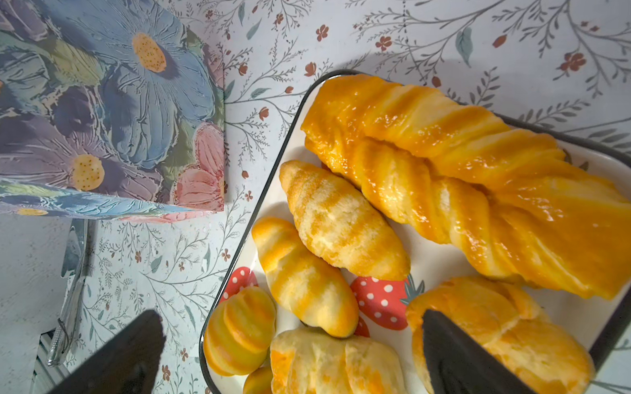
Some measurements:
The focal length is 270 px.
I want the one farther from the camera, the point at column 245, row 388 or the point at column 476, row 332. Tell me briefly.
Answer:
That's the point at column 245, row 388.
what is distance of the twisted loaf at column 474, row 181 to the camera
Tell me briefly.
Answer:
Depth: 192 mm.
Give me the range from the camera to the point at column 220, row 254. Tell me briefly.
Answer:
Roughly 342 mm.
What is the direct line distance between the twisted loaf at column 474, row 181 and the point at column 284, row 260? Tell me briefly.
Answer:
Approximately 163 mm.
